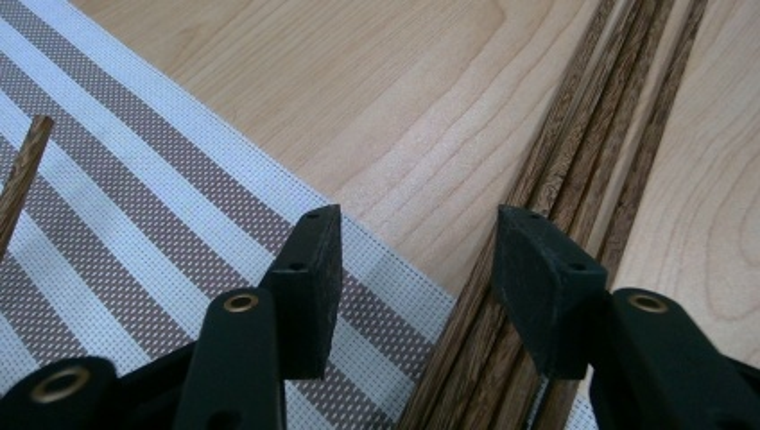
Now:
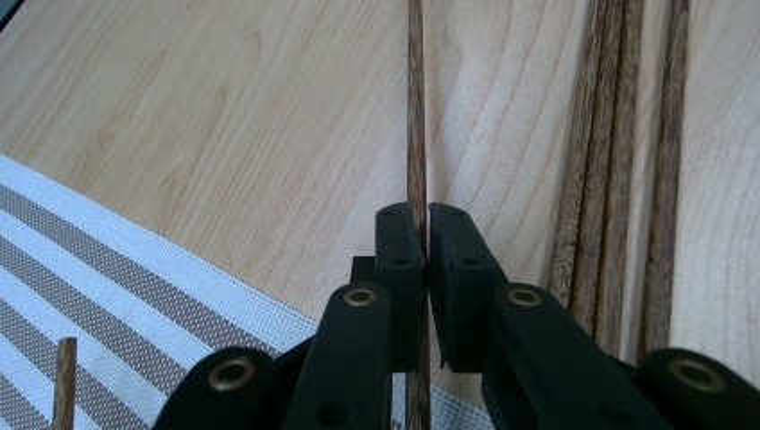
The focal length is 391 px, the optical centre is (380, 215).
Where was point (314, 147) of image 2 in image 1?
[349, 46]
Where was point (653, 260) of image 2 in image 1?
[622, 204]
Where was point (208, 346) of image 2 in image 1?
[188, 182]
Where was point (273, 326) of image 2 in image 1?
[263, 181]
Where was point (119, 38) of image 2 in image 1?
out of view
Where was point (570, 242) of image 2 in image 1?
[561, 175]
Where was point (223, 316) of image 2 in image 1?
[212, 159]
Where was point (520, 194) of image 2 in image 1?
[526, 133]
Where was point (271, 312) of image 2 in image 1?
[265, 168]
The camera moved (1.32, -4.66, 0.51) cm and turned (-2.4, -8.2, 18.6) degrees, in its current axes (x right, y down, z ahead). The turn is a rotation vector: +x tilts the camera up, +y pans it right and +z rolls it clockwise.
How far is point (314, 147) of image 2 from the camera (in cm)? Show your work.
In image 1: (349, 46)
Lens distortion: small
Corrected for the turn = (349, 46) rotated by (2.4, 8.2, -18.6) degrees = (349, 38)
Disparity in y = 38 - 147 = -109 px
Pixels from centre = 38 - 215 = -177 px
Depth = (focal length * move down - pixels from centre * move ahead) / disparity = (391 * (-4.66) - (-177) * 0.51) / (-109) = (-1822.06 - (-90.27)) / (-109) = -1731.79 / (-109) = 15.9 cm
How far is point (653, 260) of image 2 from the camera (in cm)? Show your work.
In image 1: (622, 204)
Lens distortion: small
Corrected for the turn = (622, 204) rotated by (2.4, 8.2, -18.6) degrees = (687, 91)
Disparity in y = 91 - 260 = -169 px
Pixels from centre = 91 - 215 = -124 px
Depth = (focal length * move down - pixels from centre * move ahead) / disparity = (391 * (-4.66) - (-124) * 0.51) / (-169) = (-1822.06 - (-63.24)) / (-169) = -1758.82 / (-169) = 10.4 cm
